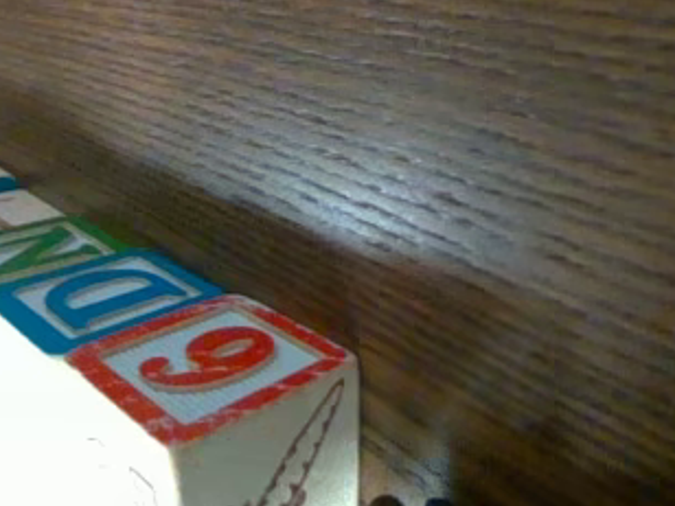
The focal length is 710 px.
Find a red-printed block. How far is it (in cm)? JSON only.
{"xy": [222, 439], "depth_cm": 8.3}
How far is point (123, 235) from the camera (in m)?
0.141
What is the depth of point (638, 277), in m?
0.068
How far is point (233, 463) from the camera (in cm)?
8.6
